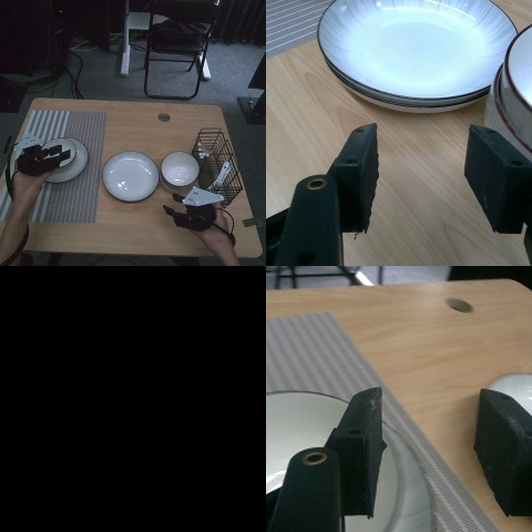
Of the point at (467, 279) and the point at (421, 381), the one in front from the camera's view is the point at (421, 381).
The distance between the camera and the point at (454, 355) comes out to 38.5 centimetres.
The scene depth at the point at (410, 424) is 28.0 centimetres.
